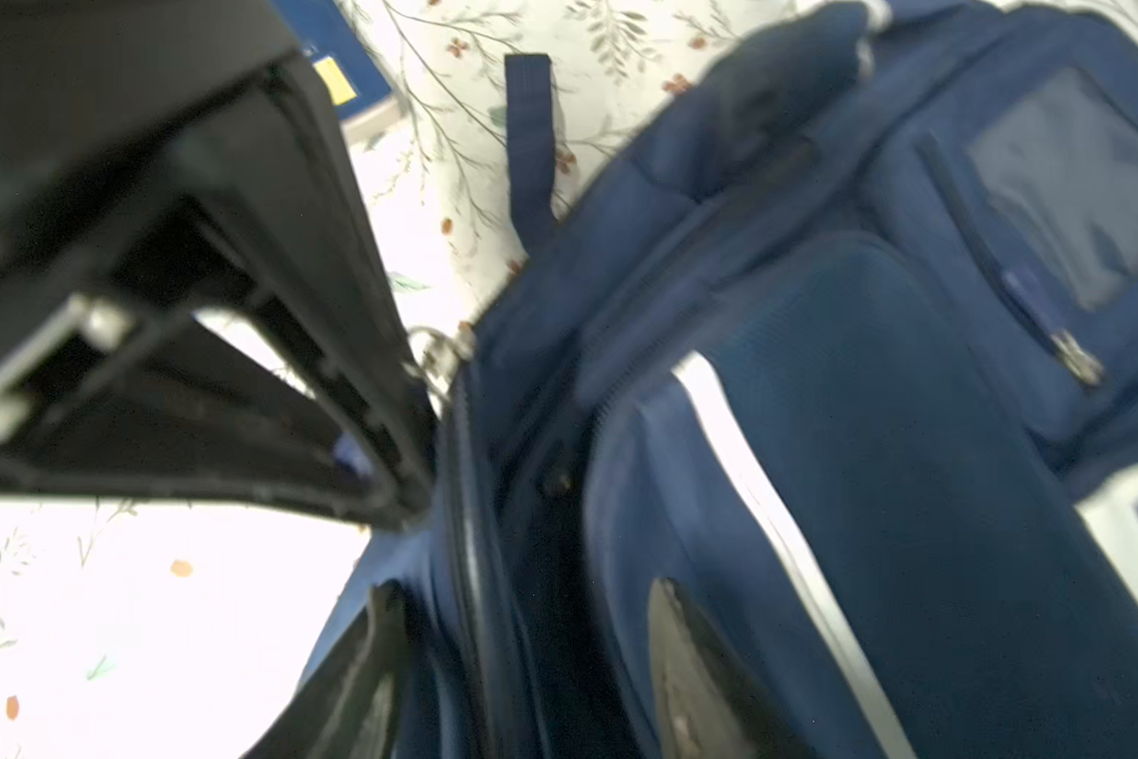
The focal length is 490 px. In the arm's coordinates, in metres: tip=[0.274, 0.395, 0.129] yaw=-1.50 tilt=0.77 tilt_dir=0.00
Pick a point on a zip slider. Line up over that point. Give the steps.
Zip slider: pixel (1086, 368)
Going straight down, the gripper lands at: (510, 542)
Error right in the picture ≈ 0.212 m
Error up in the picture ≈ 0.058 m
Picture right, in the arm's axes = (cos(yaw), sin(yaw)) = (cos(-1.50), sin(-1.50)) = (0.071, -0.997)
Picture up, in the arm's axes = (-sin(yaw), cos(yaw)) = (0.997, 0.071)
Move = error right × picture right + error up × picture up = 0.212 × (0.071, -0.997) + 0.058 × (0.997, 0.071) = (0.073, -0.207) m
New position = tip + move = (0.274, 0.395) + (0.073, -0.207) = (0.347, 0.188) m
Distance to move = √(0.073² + (-0.207)²) = 0.219 m
Lined up already (within 0.02 m)? 0.219 ≥ 0.02, so no
